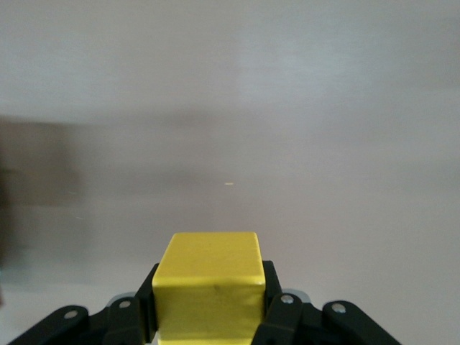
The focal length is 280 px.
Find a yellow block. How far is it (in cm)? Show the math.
Location: (208, 292)
Endpoints: (152, 288), (265, 288)
Span in pixels = 265 - 152 = 113 px
True span ~ 5.0 cm
Depth = focal length * true span / span in pixels = 280 * 5.0 / 113 = 12.4 cm
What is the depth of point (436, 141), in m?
0.48
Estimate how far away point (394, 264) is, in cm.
55.4
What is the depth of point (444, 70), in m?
0.45
